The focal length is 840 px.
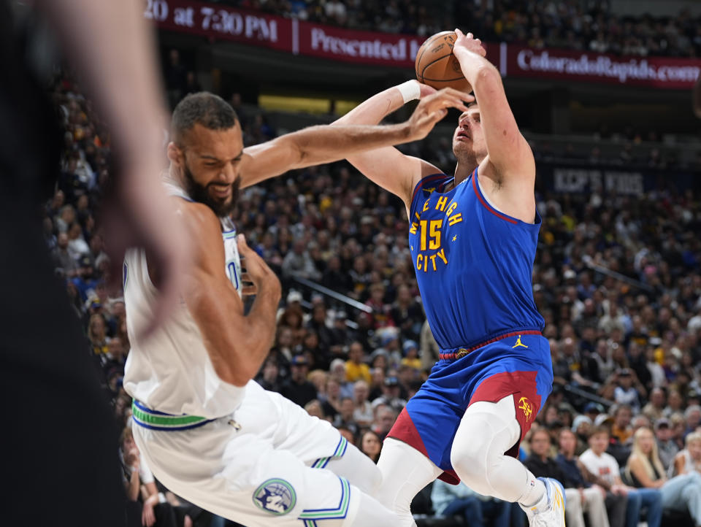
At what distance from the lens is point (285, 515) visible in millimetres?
2898

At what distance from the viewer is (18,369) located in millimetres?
1150

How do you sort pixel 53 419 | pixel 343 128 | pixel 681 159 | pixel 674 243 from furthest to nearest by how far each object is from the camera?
pixel 681 159
pixel 674 243
pixel 343 128
pixel 53 419

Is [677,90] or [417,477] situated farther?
[677,90]

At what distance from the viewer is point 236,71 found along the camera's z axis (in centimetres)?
2362

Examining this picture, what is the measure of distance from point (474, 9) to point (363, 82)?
401cm

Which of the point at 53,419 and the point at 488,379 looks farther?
the point at 488,379

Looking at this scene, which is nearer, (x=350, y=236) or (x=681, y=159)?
(x=350, y=236)

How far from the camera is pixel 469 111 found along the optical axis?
475 centimetres

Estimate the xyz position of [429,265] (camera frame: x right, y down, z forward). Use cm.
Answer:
(43, 1, 457)

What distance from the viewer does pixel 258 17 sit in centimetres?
2034

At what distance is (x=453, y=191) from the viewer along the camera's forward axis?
468 centimetres

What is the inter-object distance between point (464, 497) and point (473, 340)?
4.94 meters

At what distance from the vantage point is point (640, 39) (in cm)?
2548

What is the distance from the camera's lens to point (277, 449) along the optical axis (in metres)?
3.11

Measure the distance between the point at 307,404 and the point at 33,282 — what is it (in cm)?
880

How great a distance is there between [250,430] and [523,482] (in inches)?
61.8

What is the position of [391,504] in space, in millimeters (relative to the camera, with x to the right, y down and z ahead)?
(202, 1180, 4105)

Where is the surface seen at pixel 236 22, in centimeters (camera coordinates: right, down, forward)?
(-270, -569, 1986)

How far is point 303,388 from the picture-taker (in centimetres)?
1005

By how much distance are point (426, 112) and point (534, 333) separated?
50.2 inches

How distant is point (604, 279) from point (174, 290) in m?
18.0

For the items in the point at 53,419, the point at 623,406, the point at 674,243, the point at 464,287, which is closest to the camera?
the point at 53,419
